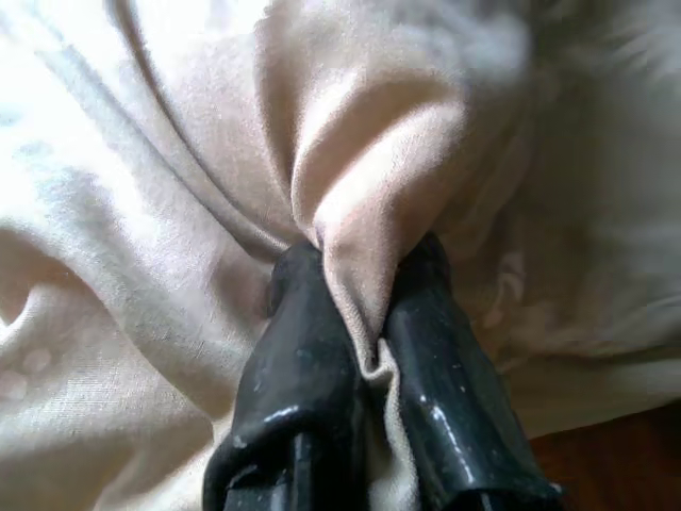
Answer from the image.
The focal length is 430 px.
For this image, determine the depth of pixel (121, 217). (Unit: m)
0.083 m.
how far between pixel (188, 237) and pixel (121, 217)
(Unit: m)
0.014 m.
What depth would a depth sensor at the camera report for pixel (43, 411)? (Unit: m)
0.085 m.
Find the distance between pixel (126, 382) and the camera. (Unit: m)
0.086 m.
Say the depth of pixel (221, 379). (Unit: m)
0.079 m.
